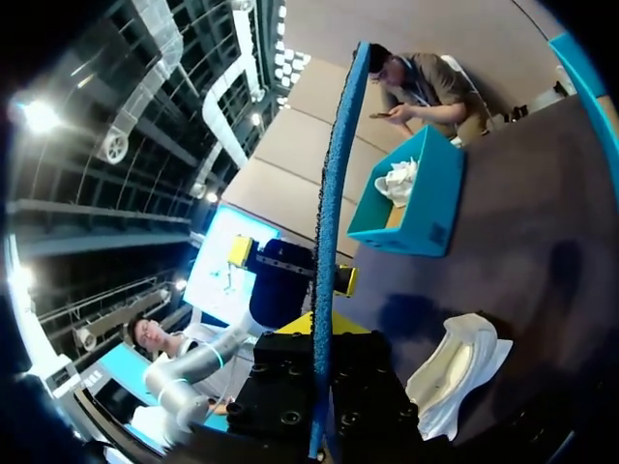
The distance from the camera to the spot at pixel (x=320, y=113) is 221 cm.
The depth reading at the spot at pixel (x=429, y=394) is 22 cm.
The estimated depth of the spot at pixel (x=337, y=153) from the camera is 7 cm.
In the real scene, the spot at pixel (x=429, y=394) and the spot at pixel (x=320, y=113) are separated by 269 cm, point to point.
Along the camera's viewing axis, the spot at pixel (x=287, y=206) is 207 cm out.
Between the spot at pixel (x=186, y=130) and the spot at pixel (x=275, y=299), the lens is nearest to the spot at pixel (x=275, y=299).
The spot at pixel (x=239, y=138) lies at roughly 537 cm from the camera.
